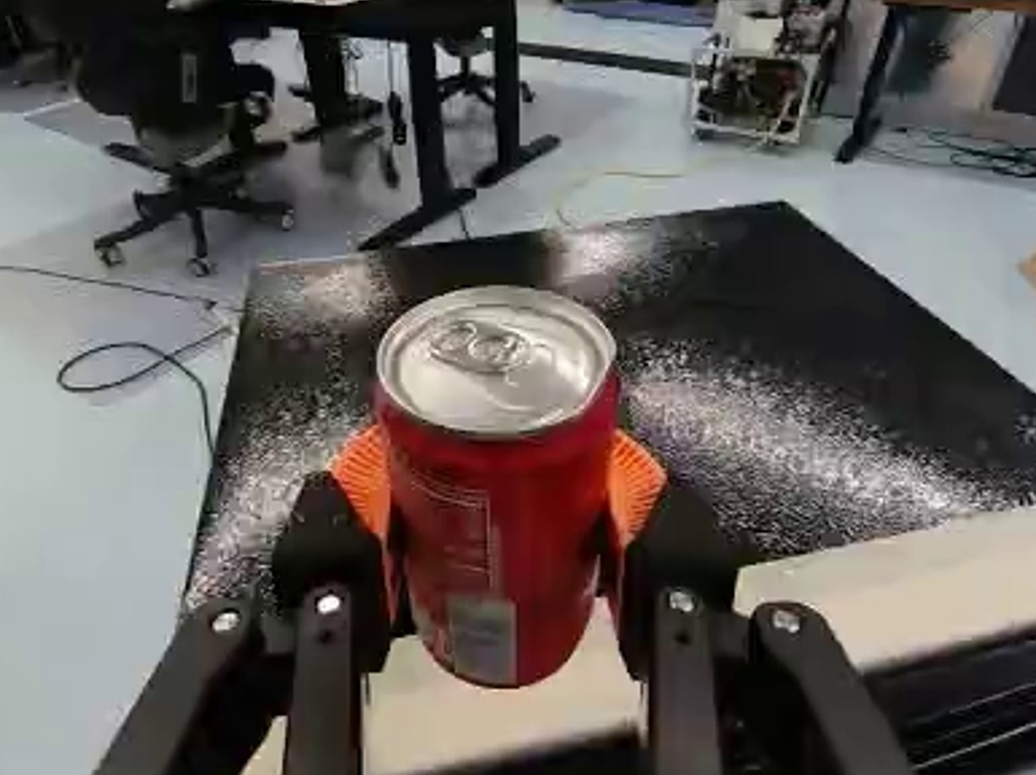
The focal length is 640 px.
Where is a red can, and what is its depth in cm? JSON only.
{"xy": [496, 520], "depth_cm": 14.5}
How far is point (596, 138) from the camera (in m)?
3.00
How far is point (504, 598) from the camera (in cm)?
16.1
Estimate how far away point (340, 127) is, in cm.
323.6
